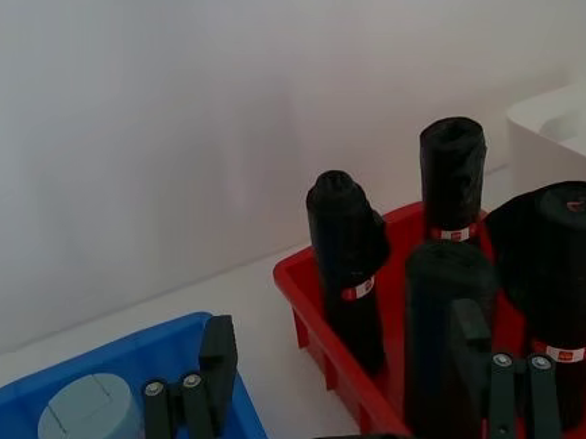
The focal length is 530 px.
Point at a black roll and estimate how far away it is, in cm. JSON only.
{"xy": [347, 231], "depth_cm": 31.4}
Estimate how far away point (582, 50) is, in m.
0.606
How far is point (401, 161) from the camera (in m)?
0.550
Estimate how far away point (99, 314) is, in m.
0.458
